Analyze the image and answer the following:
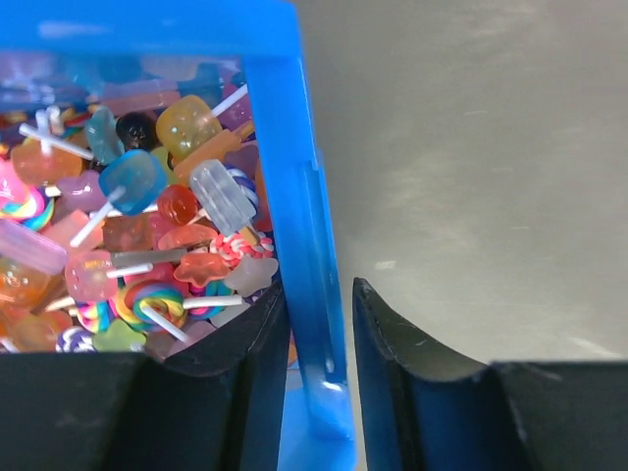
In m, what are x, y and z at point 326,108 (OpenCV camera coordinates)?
(0.003, -0.050, 0.150)

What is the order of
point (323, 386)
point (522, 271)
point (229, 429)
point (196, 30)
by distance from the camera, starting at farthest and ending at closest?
point (522, 271) > point (323, 386) > point (196, 30) > point (229, 429)

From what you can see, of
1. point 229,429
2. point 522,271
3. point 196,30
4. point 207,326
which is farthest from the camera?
point 522,271

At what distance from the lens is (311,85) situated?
14.8cm

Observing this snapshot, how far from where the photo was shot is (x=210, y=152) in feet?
0.46

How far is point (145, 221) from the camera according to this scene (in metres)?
0.14

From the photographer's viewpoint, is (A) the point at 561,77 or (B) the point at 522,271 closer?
(A) the point at 561,77

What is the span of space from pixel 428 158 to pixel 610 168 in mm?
75

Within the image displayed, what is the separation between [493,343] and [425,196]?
84 millimetres

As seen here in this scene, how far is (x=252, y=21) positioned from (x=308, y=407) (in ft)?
0.39

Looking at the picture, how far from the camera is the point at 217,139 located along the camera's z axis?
0.14 meters

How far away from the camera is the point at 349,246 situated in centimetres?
17.1

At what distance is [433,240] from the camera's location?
16.9cm

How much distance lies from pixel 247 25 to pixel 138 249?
93 millimetres

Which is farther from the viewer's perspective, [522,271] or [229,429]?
[522,271]

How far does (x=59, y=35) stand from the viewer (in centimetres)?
8.6

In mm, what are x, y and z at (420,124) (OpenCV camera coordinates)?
(40, -44, 151)

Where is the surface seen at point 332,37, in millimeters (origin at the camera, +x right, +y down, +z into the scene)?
(5, -73, 141)

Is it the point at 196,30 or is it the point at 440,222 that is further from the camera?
the point at 440,222

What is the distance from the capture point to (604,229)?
0.16m

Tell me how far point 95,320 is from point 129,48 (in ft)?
0.35

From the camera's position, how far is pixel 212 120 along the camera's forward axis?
0.14 meters
